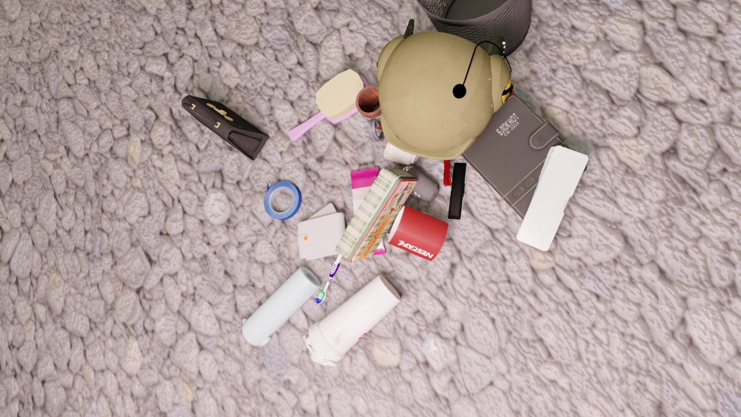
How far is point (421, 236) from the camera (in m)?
1.057
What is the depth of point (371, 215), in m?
1.062
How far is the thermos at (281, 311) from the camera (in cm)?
119.8
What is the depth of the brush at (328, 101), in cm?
124.4
